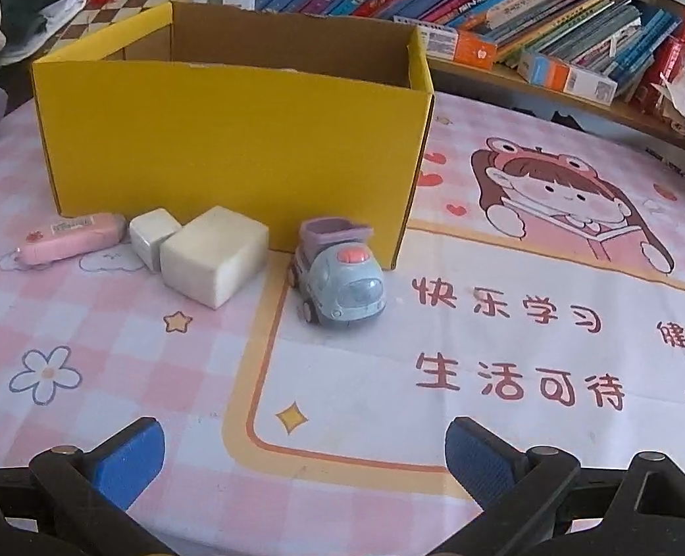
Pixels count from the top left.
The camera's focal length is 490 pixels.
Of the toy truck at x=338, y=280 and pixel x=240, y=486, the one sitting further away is the toy truck at x=338, y=280.
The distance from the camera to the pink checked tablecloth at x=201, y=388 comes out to 0.226 metres.
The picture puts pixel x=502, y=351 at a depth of 0.274 metres.
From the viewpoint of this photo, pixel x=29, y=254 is 0.257 metres away.
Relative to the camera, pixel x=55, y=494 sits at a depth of 0.065 metres.
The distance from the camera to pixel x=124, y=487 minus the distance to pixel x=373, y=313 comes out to -0.172 metres.
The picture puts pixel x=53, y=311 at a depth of 0.246 metres.
